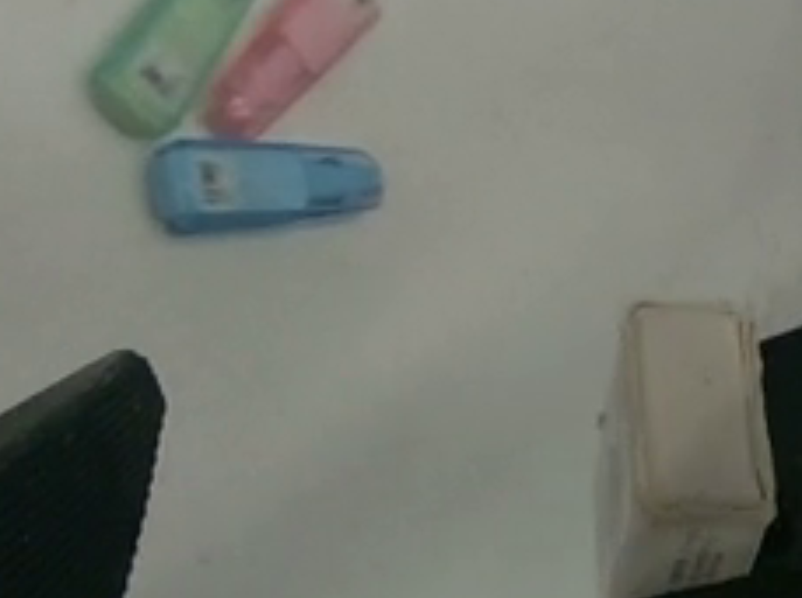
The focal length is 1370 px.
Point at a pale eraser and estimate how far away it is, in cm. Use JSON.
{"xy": [684, 480], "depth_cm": 16.7}
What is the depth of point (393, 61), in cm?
48.0
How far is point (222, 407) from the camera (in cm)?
38.5
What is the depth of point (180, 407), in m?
0.375
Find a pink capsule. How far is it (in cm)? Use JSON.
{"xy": [327, 8], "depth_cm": 44.2}
